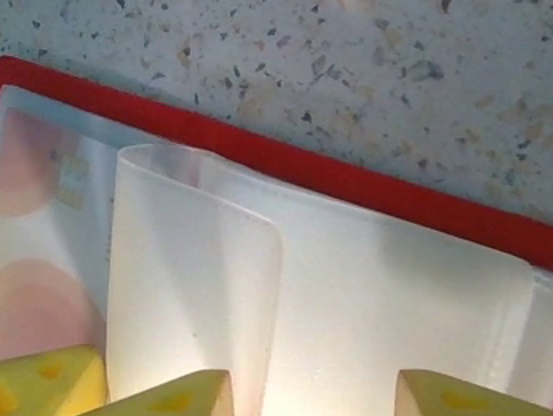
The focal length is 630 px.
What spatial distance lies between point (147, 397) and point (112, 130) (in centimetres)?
7.2

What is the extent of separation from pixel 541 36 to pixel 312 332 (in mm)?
63

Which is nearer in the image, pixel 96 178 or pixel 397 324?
pixel 397 324

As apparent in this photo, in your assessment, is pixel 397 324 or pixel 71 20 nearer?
pixel 397 324

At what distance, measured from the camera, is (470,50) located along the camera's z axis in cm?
9.9

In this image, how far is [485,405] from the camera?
78 millimetres

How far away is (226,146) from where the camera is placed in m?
0.125

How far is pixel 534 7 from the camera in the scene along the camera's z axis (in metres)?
0.092

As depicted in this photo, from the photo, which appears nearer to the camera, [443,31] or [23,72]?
[443,31]

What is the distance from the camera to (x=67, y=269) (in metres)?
0.145

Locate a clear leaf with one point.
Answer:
[192,277]

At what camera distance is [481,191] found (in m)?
0.100

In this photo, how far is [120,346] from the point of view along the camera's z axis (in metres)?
0.137

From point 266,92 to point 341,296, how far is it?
0.042m

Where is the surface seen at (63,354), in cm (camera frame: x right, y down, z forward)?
(-4.1, 2.8, 12.5)

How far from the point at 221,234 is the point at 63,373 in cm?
3.9

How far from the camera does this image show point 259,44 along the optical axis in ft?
0.398

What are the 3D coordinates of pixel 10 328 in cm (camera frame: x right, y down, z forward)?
(-6.6, 3.0, 15.9)
